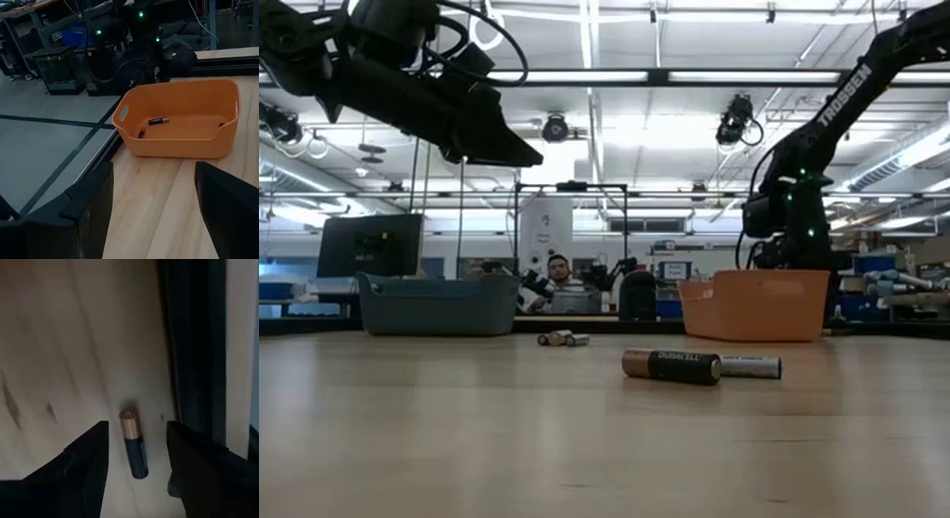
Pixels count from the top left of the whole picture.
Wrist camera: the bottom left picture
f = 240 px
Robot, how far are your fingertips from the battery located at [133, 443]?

0.8 inches

